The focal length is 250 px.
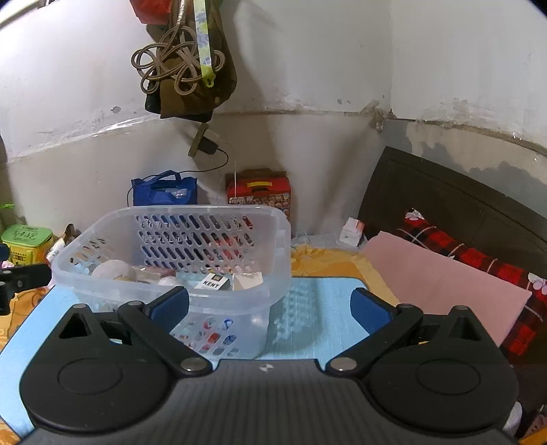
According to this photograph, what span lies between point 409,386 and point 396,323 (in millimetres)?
33

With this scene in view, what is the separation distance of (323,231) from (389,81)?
0.83 m

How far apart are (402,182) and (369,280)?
0.52 metres

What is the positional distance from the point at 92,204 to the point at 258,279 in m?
0.93

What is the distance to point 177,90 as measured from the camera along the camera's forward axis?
59.0 centimetres

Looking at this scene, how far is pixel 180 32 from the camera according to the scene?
0.53 metres

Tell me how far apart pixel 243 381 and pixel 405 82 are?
1251 millimetres

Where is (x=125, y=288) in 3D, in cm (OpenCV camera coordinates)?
(-13.1, 5.4, 19.9)

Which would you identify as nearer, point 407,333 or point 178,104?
point 407,333

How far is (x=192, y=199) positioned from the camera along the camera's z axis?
0.86 meters

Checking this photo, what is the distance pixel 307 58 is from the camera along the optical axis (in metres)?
0.86

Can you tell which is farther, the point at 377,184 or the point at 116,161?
the point at 377,184

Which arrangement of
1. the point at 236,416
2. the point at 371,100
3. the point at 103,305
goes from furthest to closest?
1. the point at 371,100
2. the point at 103,305
3. the point at 236,416

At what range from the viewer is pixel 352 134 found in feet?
3.44

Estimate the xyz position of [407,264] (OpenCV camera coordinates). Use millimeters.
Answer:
(415, 108, 692)

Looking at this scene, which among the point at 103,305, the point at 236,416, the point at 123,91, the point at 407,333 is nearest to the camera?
the point at 236,416

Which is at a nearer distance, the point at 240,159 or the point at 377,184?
the point at 240,159

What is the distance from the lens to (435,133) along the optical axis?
0.81 m

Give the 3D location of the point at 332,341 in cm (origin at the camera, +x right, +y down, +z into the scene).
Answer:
(7.8, 14.2, 29.2)

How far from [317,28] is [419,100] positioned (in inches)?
20.64

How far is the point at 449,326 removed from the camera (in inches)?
2.59

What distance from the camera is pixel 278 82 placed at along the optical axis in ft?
2.88

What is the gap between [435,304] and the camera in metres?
0.55
